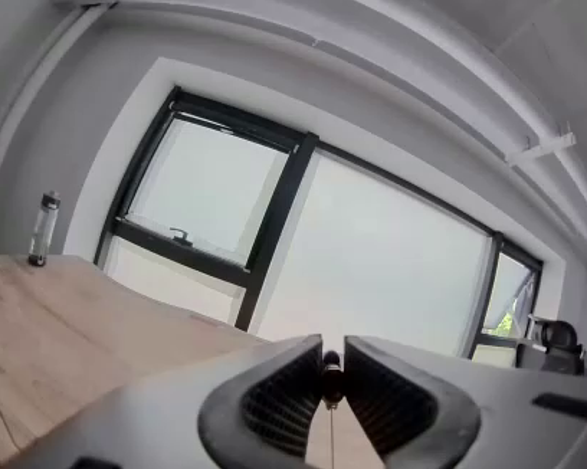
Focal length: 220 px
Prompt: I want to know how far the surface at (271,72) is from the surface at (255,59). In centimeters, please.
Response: 12.7

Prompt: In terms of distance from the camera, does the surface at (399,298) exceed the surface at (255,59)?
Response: yes

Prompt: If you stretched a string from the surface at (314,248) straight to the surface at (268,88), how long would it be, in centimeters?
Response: 90.8

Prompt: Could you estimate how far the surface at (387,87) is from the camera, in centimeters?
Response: 93.2

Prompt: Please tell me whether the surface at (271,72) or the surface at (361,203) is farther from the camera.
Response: surface at (361,203)

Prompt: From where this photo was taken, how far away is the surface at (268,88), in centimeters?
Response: 97.2

